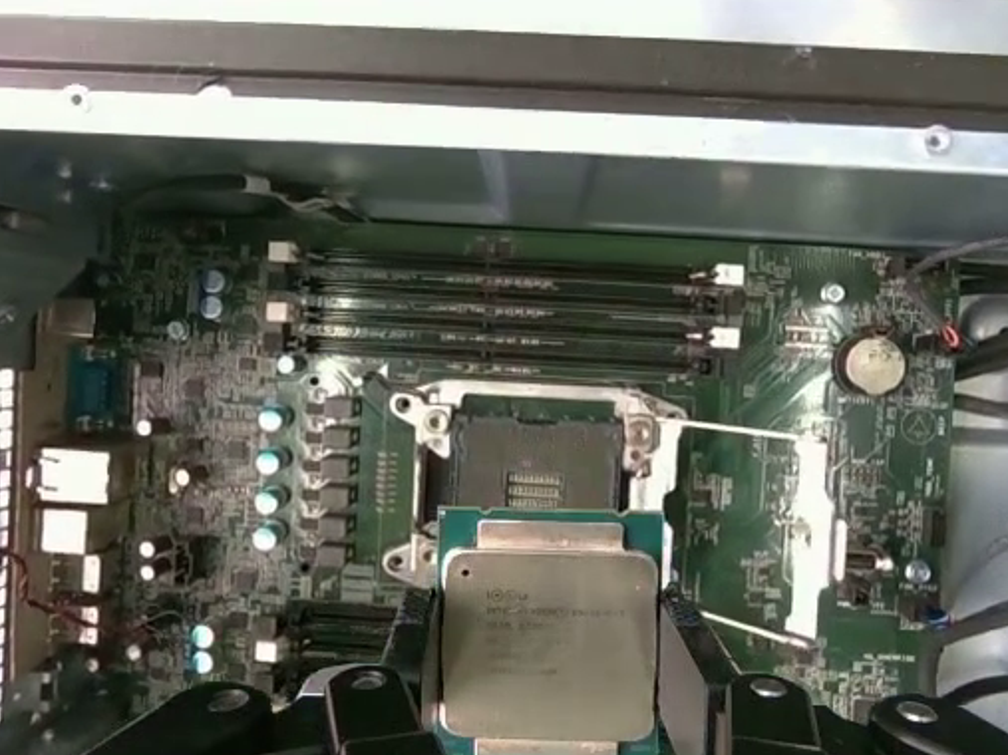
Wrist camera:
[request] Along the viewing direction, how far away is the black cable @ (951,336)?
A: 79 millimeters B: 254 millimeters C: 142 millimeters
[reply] B: 254 millimeters
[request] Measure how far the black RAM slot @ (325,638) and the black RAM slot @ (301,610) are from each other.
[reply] 13 millimeters.
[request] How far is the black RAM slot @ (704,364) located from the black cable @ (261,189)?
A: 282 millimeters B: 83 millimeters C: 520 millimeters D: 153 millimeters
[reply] D: 153 millimeters
